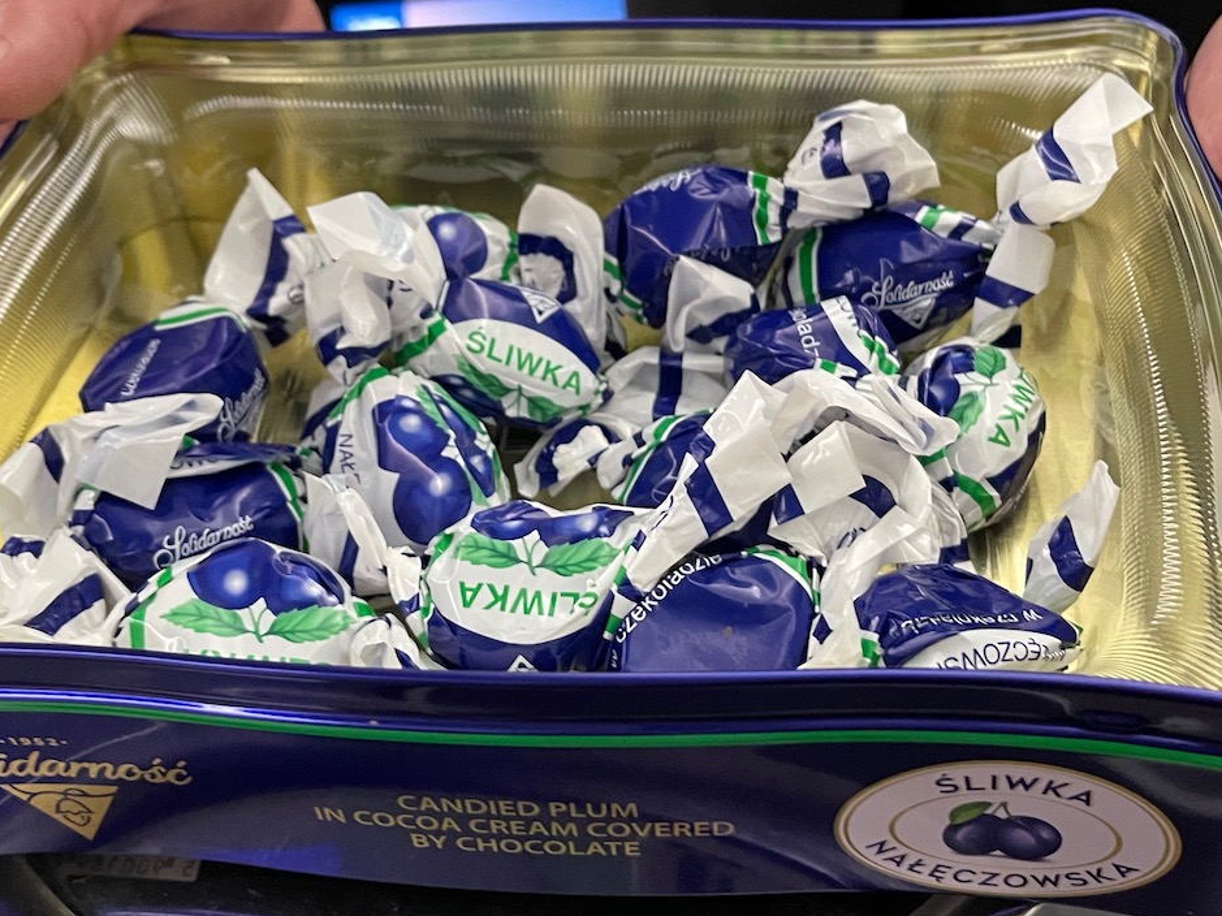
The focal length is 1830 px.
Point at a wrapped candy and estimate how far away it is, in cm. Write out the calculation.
Location: (759, 206)
Edges: (607, 272), (915, 139)
Apparent span = √((915 − 607)² + (272 − 139)²) = 335 px
Real span ≈ 6.7 cm
Distance = focal length × real span / apparent span = 1830 × 6.7 / 335 = 36.6 cm
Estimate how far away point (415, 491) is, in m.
0.33
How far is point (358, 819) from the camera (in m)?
0.29
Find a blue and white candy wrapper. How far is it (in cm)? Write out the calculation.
Location: (260, 612)
Edges: (132, 600), (405, 631)
Apparent span = √((405 − 132)² + (631 − 600)²) = 275 px
Real span ≈ 4.5 cm
Distance = focal length × real span / apparent span = 1830 × 4.5 / 275 = 29.9 cm
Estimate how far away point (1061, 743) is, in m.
0.26
